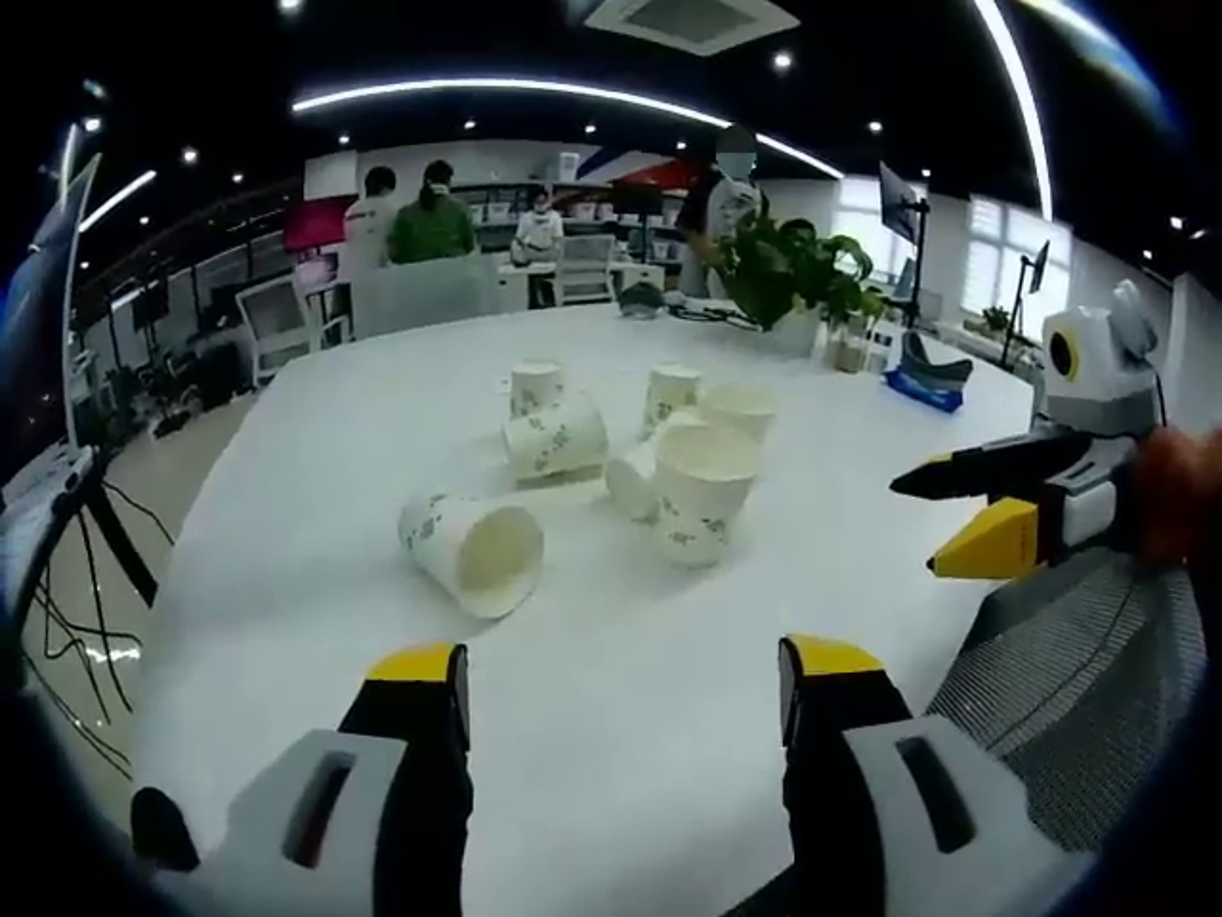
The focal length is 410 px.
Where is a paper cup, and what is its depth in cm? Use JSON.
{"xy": [562, 438], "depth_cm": 34.6}
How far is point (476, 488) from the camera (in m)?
0.357
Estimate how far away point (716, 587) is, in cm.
26.5
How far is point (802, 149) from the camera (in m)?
3.611
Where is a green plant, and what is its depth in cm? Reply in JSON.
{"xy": [774, 268], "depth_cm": 67.2}
